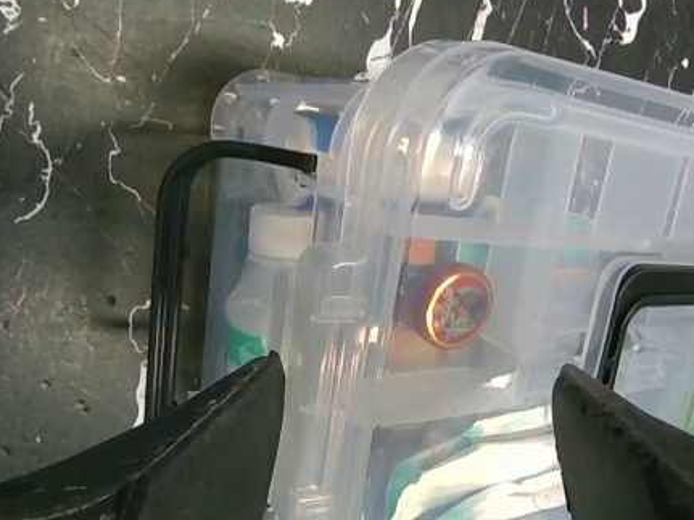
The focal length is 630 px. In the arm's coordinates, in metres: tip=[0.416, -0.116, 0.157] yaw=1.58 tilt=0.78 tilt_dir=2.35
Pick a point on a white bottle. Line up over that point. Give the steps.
White bottle: pixel (258, 311)
Going straight down, the gripper lands at: (394, 359)
Offset right in the picture ≈ 0.000 m
Offset up in the picture ≈ -0.020 m, ignoring height (the point only appears above the landing spot because of the viewpoint)
Picture right, in the arm's axes = (cos(yaw), sin(yaw)) = (cos(1.58), sin(1.58)) = (-0.009, 1.000)
Picture up, in the arm's axes = (-sin(yaw), cos(yaw)) = (-1.000, -0.009)
Move = offset right × picture right + offset up × picture up = 0.000 × (-0.009, 1.000) + (-0.020) × (-1.000, -0.009) = (0.020, 0.000) m
New position = tip + move = (0.416, -0.116) + (0.020, 0.000) = (0.436, -0.116) m
Length of the move = √(0.020² + 0.000²) = 0.02000 m
Lined up before moving (within 0.02 m)? 0.02000 ≥ 0.02, so no
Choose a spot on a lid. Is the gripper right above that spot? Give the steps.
Lid: pixel (279, 231)
Going straight down, the gripper lands at: (394, 359)
Offset right in the picture ≈ 0.010 m, ignoring height (the point only appears left of the landing spot because of the viewpoint)
Offset up in the picture ≈ 0.011 m
Picture right, in the arm's axes = (cos(yaw), sin(yaw)) = (cos(1.58), sin(1.58)) = (-0.009, 1.000)
Picture up, in the arm's axes = (-sin(yaw), cos(yaw)) = (-1.000, -0.009)
Move = offset right × picture right + offset up × picture up = 0.010 × (-0.009, 1.000) + 0.011 × (-1.000, -0.009) = (-0.011, 0.010) m
New position = tip + move = (0.416, -0.116) + (-0.011, 0.010) = (0.405, -0.106) m
Length of the move = √((-0.011)² + 0.010²) = 0.015 m
Lined up (within 0.02 m)? 0.015 < 0.02, so yes
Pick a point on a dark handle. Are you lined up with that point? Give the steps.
Dark handle: pixel (174, 187)
Going straight down, the gripper lands at: (394, 359)
Offset right in the picture ≈ -0.033 m
Offset up in the picture ≈ 0.036 m
Picture right, in the arm's axes = (cos(yaw), sin(yaw)) = (cos(1.58), sin(1.58)) = (-0.009, 1.000)
Picture up, in the arm's axes = (-sin(yaw), cos(yaw)) = (-1.000, -0.009)
Move = offset right × picture right + offset up × picture up = -0.033 × (-0.009, 1.000) + 0.036 × (-1.000, -0.009) = (-0.036, -0.033) m
New position = tip + move = (0.416, -0.116) + (-0.036, -0.033) = (0.380, -0.149) m
Length of the move = √((-0.036)² + (-0.033)²) = 0.049 m
Lined up (within 0.02 m)? 0.049 ≥ 0.02, so no
